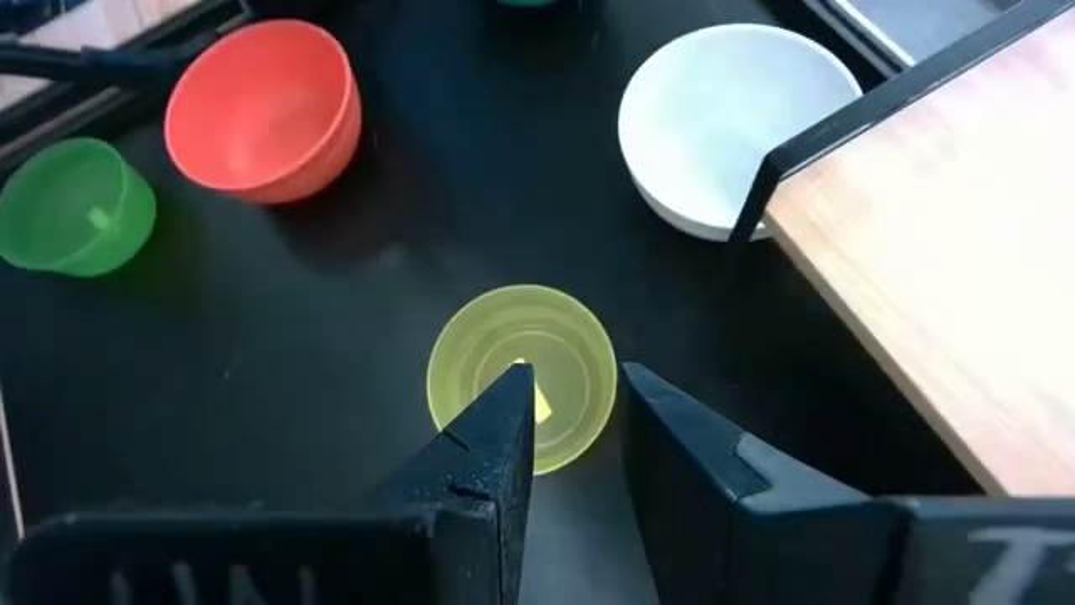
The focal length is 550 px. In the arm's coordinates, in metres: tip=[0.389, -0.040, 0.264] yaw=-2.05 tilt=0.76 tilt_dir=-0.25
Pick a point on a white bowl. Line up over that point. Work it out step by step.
White bowl: pixel (741, 83)
Spot straight below the gripper: (637, 481)
Offset right in the image ≈ 0.090 m
Offset up in the image ≈ 0.259 m
Image right, in the arm's axes = (cos(yaw), sin(yaw)) = (cos(-2.05), sin(-2.05)) = (-0.461, -0.887)
Image up, in the arm's axes = (-sin(yaw), cos(yaw)) = (0.887, -0.461)
Move = offset right × image right + offset up × image up = 0.090 × (-0.461, -0.887) + 0.259 × (0.887, -0.461) = (0.188, -0.199) m
New position = tip + move = (0.389, -0.040) + (0.188, -0.199) = (0.577, -0.239) m
Distance to move = √(0.188² + (-0.199)²) = 0.274 m
Lined up before moving (within 0.02 m)? 0.274 ≥ 0.02, so no
